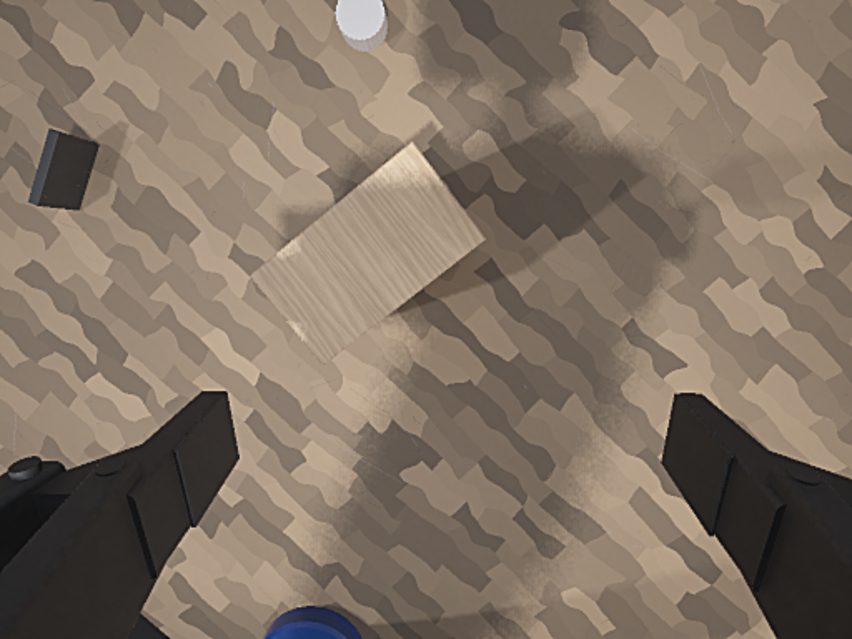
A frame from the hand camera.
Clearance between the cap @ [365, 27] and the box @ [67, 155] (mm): 198
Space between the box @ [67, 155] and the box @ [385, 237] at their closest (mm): 187
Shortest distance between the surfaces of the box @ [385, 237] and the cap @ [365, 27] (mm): 100
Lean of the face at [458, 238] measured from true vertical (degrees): 90
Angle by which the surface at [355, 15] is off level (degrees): 0
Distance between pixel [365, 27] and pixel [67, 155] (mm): 225
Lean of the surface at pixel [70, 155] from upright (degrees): 0
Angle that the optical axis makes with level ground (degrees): 82
